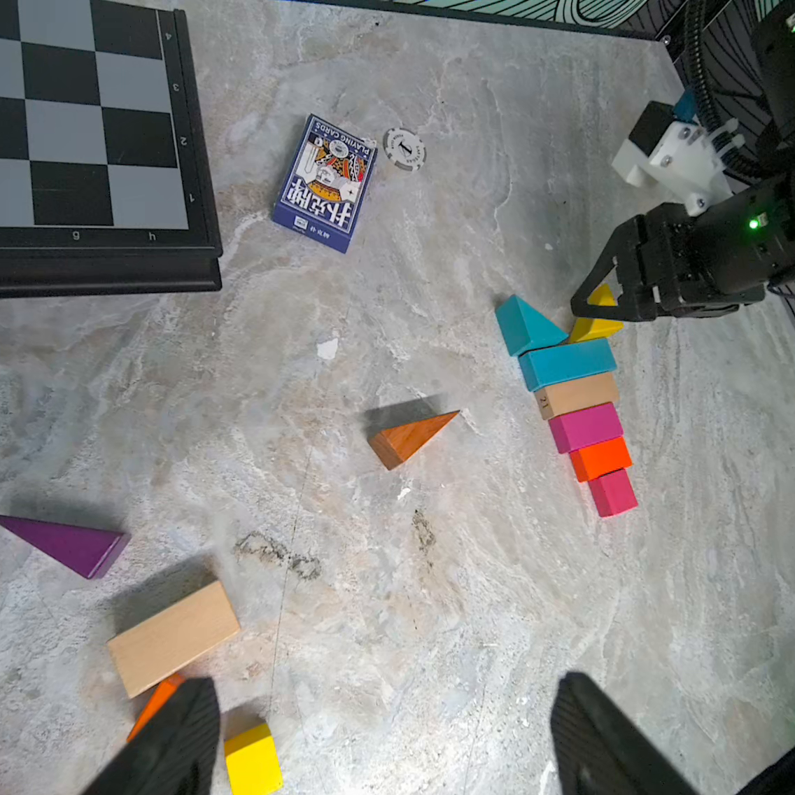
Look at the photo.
The yellow cube at pixel (252, 763) needs to end up where the beige block at pixel (173, 635) is; how far left/right, up/down and forward/back should it go by the camera's axes? Measure in centimeters. Left: 4.0 cm, up: 6.2 cm and back: 0.1 cm.
Should the yellow cube at pixel (252, 763) go down or up in the frame in order to reach the purple wedge at pixel (61, 541)? Up.
In this gripper camera view, is the beige block at pixel (173, 635) narrow enough to fit between fingers that open to 4 cm? Answer yes or no. Yes.
The purple wedge at pixel (61, 541) doesn't move. Which way, right or left, does the yellow cube at pixel (252, 763) need to travel in the image to reach it? Left.
Compared with the beige block at pixel (173, 635), is the brown-orange wedge at pixel (411, 436) on the right or the left in the picture? Right.
Is the beige block at pixel (173, 635) down or up from the brown-orange wedge at pixel (411, 436) as it appears in the image? Down.
